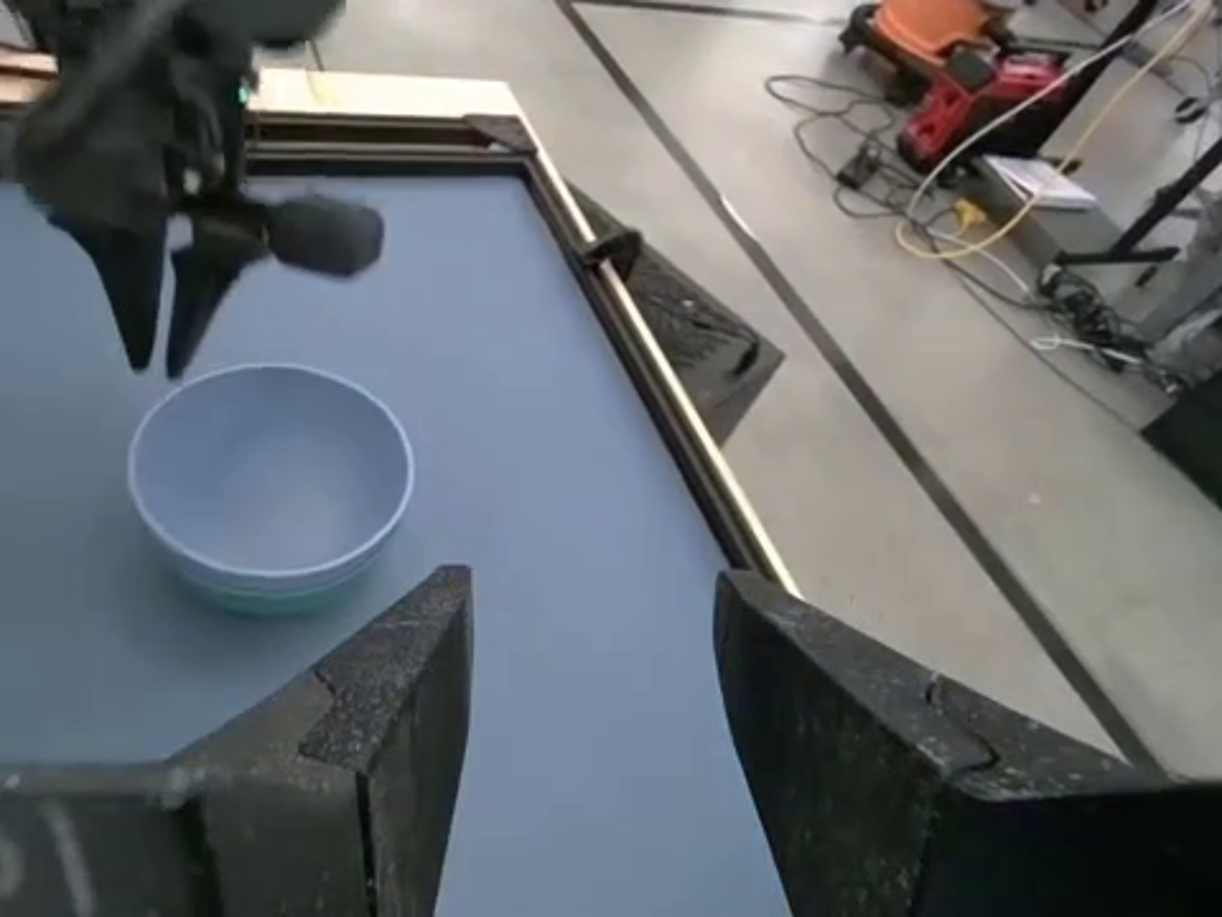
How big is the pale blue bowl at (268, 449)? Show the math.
Actual span: about 15.4 cm
Edges: (155, 406), (378, 555)
Span in pixels = sqrt((378 - 155)^2 + (555 - 406)^2) = 268 px
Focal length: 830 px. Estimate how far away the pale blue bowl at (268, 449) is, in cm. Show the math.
Distance from the camera = focal length * actual span / span in pixels = 830 * 15.4 / 268 = 47.7 cm
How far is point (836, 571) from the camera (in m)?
1.647
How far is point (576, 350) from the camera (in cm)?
69.7
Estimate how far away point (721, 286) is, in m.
2.159
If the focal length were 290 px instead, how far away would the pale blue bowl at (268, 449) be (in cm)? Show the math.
Distance from the camera = focal length * actual span / span in pixels = 290 * 15.4 / 268 = 16.7 cm
